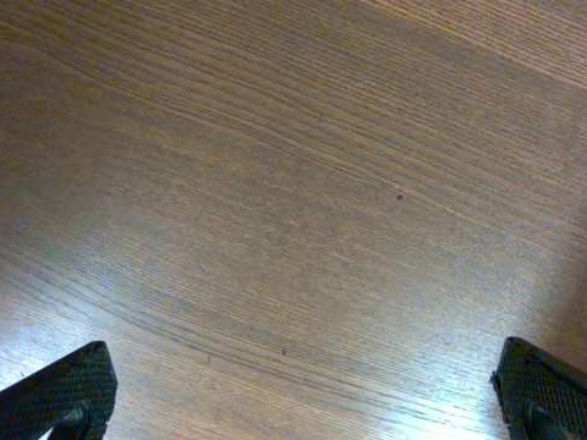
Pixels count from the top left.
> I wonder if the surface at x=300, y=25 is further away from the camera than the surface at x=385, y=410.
No
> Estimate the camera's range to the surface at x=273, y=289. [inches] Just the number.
11.3
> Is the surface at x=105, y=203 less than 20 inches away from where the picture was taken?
Yes
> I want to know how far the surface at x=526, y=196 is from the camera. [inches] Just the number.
10.2
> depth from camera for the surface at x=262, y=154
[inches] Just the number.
10.6
